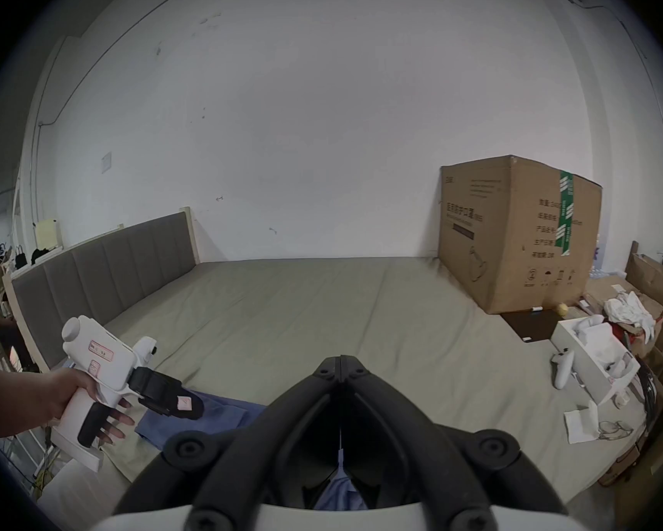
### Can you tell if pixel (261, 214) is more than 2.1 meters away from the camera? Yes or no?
no

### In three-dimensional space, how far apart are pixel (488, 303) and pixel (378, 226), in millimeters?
~692 millimeters

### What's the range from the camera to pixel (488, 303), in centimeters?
~58.8 centimeters

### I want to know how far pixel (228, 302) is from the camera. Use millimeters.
~765 millimeters

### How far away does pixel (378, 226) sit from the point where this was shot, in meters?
~1.137 meters

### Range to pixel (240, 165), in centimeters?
~110.1 centimeters

